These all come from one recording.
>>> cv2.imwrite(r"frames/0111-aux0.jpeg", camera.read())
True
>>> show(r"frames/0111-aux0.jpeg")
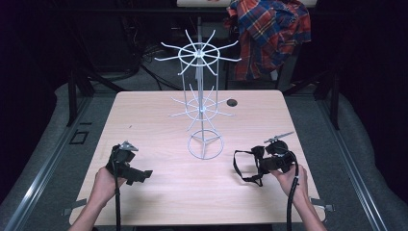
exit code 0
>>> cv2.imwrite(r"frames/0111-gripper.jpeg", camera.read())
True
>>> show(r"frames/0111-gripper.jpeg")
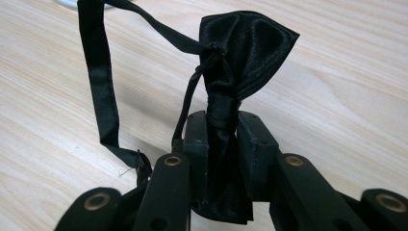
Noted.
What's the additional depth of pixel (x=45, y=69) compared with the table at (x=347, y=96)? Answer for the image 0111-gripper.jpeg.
Pixel (x=45, y=69) sits 2.6 cm further back.
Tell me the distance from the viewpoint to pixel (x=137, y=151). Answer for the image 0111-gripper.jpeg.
Looks like 16.9 cm.
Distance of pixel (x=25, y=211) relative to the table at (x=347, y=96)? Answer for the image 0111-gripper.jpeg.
Estimated: 27.7 cm.
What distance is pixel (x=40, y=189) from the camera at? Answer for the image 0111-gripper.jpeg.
Roughly 17.2 cm from the viewpoint.
